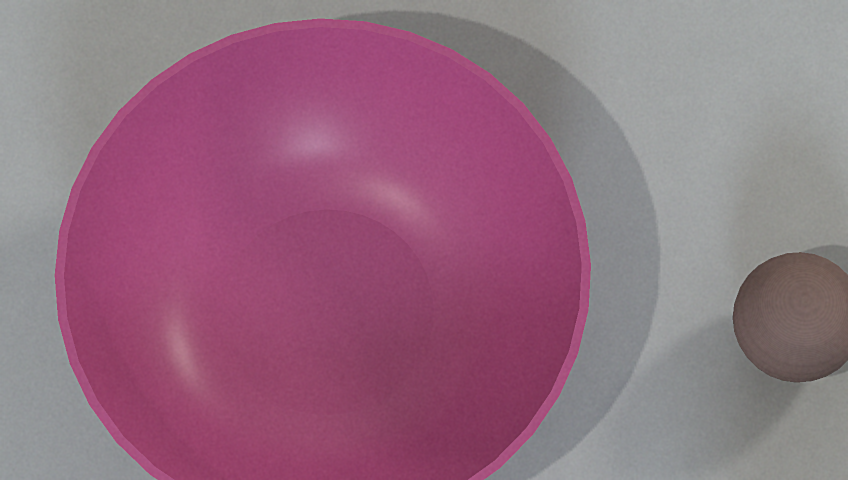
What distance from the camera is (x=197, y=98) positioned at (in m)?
1.090

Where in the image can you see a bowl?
(323, 263)

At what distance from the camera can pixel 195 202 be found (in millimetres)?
1106

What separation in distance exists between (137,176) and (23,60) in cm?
7.5

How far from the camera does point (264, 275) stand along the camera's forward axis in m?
1.108

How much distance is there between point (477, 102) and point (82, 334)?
150 millimetres

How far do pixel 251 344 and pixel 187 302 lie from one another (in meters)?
0.026

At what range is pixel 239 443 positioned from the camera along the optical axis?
3.555ft

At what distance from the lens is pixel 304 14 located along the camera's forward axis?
1139 millimetres

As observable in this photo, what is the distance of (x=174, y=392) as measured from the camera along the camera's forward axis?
42.73 inches

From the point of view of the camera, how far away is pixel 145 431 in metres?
1.060

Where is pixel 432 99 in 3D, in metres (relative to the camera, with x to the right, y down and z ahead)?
(0.003, -0.047, 1.095)

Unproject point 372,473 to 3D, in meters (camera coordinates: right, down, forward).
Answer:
(-0.017, 0.076, 1.075)

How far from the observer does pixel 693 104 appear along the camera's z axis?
1.130 meters

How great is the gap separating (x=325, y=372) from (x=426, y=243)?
0.056m
